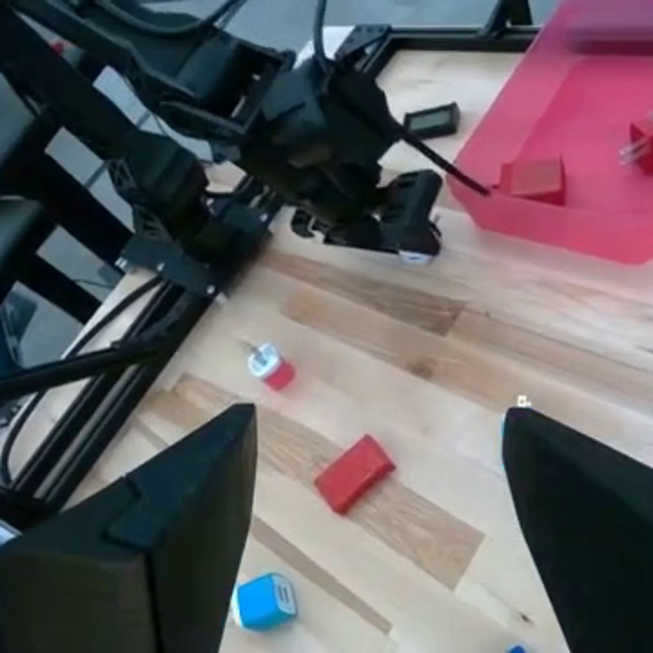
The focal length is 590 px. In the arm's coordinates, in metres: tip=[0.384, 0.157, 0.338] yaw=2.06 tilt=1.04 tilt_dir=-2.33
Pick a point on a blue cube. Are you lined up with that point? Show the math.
Blue cube: at (263, 606)
Going straight down, the gripper lands at: (609, 635)
Gap right in the picture ~ -0.234 m
Gap up in the picture ~ 0.029 m
Picture right, in the arm's axes = (cos(yaw), sin(yaw)) = (cos(2.06), sin(2.06)) = (-0.470, 0.883)
Picture up, in the arm's axes = (-sin(yaw), cos(yaw)) = (-0.883, -0.470)
Move = gap right * picture right + gap up * picture up = -0.234 * (-0.470, 0.883) + 0.029 * (-0.883, -0.470) = (0.084, -0.220) m
New position = tip + move = (0.384, 0.157) + (0.084, -0.220) = (0.468, -0.063) m
Length of the move = sqrt(0.084**2 + (-0.220)**2) = 0.235 m
Lined up (within 0.02 m)? 0.235 >= 0.02, so no
